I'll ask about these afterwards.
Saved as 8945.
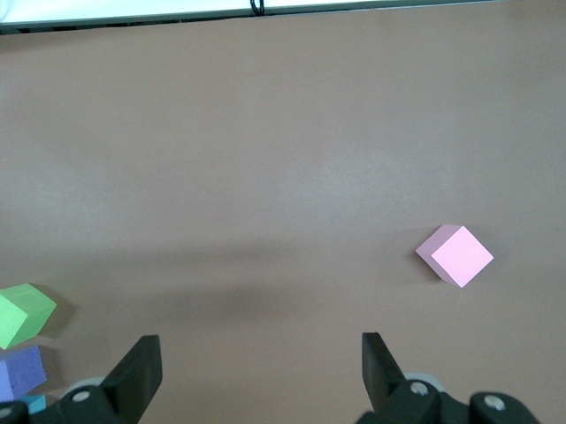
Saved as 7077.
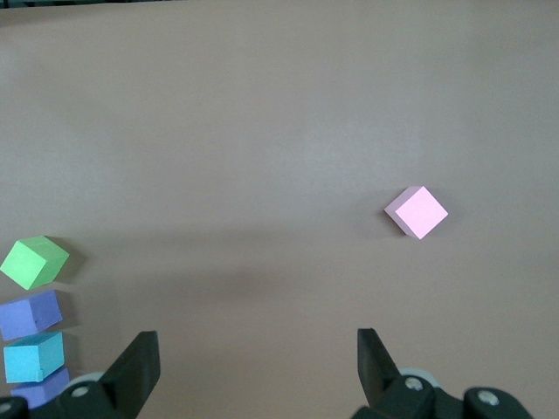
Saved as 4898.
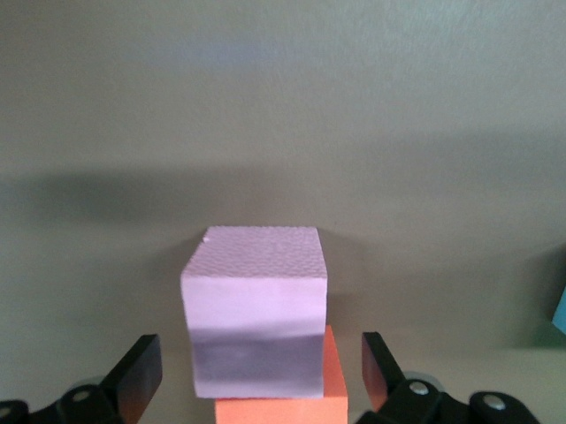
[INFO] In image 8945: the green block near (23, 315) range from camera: 0.481 metres.
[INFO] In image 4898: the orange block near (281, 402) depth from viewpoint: 0.154 metres.
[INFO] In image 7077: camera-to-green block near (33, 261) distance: 0.548 metres.
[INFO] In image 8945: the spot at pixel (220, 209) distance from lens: 0.530 metres.
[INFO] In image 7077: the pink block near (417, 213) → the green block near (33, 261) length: 0.622 metres.
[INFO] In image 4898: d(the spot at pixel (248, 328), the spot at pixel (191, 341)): 0.025 metres.
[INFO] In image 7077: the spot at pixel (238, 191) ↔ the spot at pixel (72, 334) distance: 0.407 metres.
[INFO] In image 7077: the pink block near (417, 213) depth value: 0.519 metres.
